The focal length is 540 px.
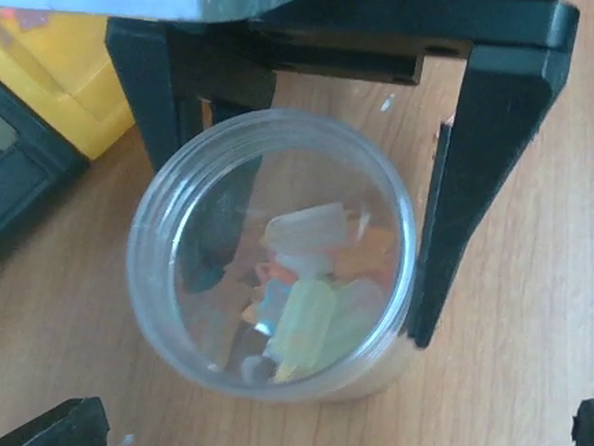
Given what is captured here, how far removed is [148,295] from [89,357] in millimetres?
149

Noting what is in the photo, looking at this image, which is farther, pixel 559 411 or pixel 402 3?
pixel 559 411

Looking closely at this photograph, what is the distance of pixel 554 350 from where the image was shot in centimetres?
20.6

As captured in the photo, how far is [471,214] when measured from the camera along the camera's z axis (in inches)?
4.73

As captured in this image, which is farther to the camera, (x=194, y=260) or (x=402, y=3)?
(x=194, y=260)

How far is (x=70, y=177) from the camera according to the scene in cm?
24.9

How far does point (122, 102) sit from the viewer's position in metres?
0.25

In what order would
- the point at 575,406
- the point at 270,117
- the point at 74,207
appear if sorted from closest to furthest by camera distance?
1. the point at 270,117
2. the point at 575,406
3. the point at 74,207

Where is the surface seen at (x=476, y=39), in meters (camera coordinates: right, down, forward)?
(0.036, -0.037, 0.107)

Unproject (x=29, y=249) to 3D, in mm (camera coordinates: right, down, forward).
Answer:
(-132, 13, 275)

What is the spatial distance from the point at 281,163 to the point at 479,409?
0.14 metres

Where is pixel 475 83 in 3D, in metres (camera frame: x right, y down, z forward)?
(0.036, -0.029, 0.108)

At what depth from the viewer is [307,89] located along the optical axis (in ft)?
0.89

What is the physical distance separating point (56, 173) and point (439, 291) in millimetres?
185

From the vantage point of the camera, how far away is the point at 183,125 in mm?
141

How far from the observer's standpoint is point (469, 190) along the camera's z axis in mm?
118

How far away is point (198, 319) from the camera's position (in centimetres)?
13.0

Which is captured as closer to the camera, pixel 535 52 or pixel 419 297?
pixel 535 52

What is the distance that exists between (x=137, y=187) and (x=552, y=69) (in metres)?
0.21

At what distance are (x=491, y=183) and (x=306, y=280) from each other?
71mm

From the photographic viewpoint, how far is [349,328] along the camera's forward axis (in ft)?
0.54

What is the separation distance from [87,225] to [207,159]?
16.6 centimetres

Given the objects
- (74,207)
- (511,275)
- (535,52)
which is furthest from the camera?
(74,207)
